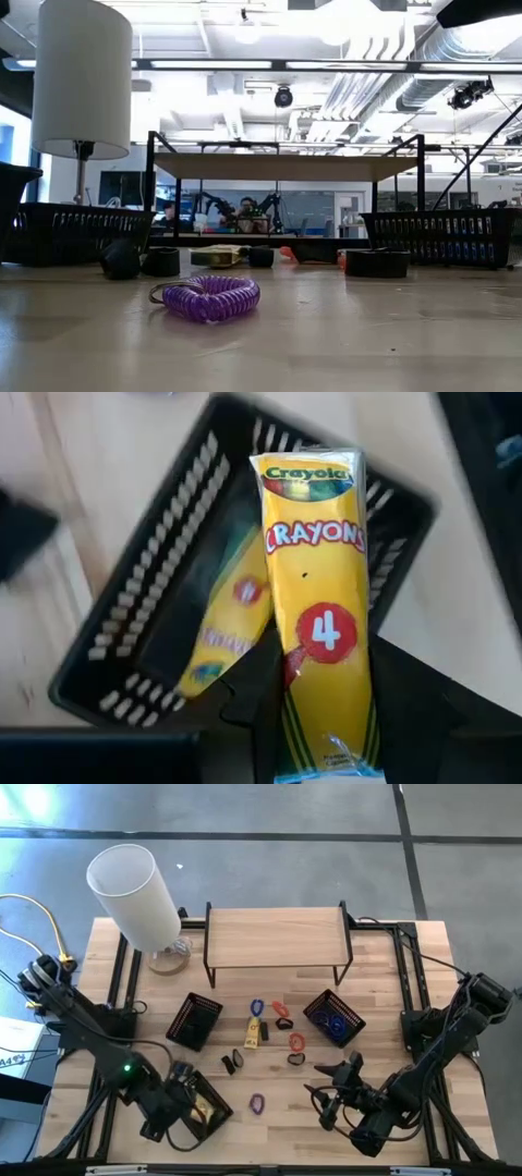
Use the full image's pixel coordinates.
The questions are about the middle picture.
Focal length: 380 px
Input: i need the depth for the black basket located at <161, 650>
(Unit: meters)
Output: 0.210 m
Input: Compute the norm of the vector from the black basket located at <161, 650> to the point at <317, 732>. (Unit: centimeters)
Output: 14.0 cm
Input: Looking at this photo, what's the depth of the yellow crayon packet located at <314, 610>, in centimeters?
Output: 9.3 cm
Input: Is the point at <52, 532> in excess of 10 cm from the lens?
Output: Yep
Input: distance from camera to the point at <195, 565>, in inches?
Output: 8.3 in
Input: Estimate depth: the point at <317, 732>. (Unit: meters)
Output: 0.087 m
